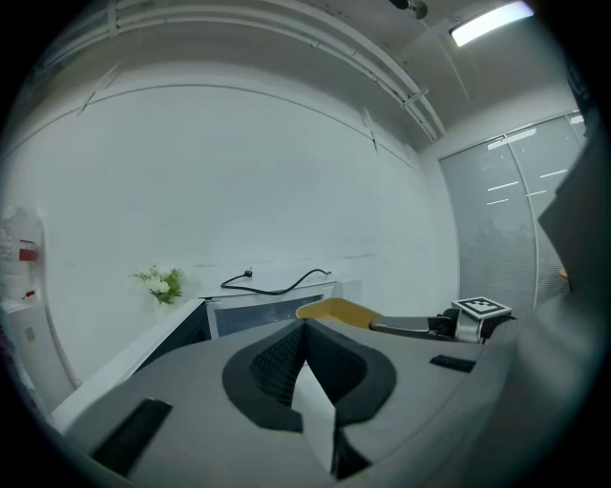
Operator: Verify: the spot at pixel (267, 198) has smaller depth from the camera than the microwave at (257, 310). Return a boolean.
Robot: false
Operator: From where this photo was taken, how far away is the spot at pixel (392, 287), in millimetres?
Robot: roughly 1073 mm
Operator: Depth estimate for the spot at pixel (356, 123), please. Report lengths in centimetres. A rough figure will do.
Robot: roughly 119 cm
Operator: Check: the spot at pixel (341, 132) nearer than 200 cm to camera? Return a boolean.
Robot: true
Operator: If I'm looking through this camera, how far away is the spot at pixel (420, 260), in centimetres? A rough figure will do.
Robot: roughly 137 cm
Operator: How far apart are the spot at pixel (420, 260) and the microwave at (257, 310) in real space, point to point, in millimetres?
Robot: roughly 1737 mm
